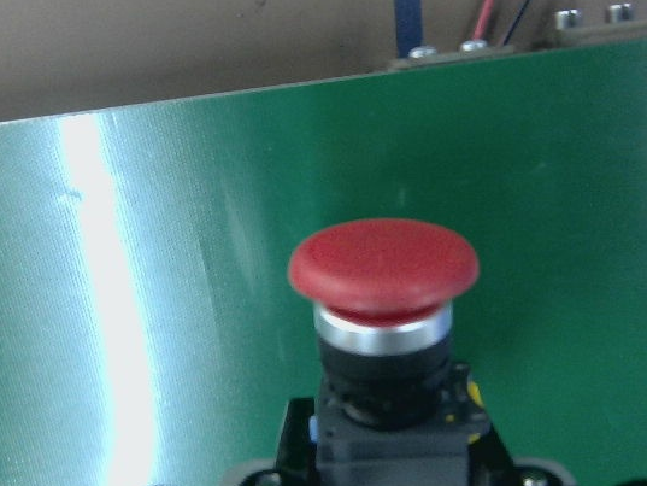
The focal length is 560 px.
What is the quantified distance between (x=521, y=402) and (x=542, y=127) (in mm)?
88

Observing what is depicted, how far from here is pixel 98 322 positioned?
6.94 inches

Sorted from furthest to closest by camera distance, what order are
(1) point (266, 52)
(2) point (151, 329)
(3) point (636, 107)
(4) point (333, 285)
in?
1. (1) point (266, 52)
2. (2) point (151, 329)
3. (3) point (636, 107)
4. (4) point (333, 285)

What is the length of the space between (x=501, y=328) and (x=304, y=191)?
7.5cm

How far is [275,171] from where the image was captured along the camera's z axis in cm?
16.3

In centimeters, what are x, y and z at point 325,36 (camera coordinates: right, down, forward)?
(0.1, -8.0, 21.6)

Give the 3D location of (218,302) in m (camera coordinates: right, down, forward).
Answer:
(-0.032, 0.018, 0.174)

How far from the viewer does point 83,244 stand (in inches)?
6.69

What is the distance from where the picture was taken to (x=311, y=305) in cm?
17.5

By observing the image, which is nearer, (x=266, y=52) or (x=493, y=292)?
(x=493, y=292)

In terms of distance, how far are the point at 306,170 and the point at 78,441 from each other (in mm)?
116

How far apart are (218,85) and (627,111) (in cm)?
14.6

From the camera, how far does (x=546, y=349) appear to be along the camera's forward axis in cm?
17.6

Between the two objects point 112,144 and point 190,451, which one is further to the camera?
point 190,451

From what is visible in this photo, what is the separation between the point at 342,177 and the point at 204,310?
5.9cm

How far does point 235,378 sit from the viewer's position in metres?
0.181

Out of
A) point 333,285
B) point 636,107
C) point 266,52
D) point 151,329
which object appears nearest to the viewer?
point 333,285

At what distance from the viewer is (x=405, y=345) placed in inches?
5.06

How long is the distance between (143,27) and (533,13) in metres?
0.150

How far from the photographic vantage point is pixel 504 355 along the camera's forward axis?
6.96 inches

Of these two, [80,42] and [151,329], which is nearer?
[151,329]

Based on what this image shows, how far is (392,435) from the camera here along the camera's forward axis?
0.132m

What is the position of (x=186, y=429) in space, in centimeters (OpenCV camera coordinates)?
(-4.5, 6.1, 18.5)
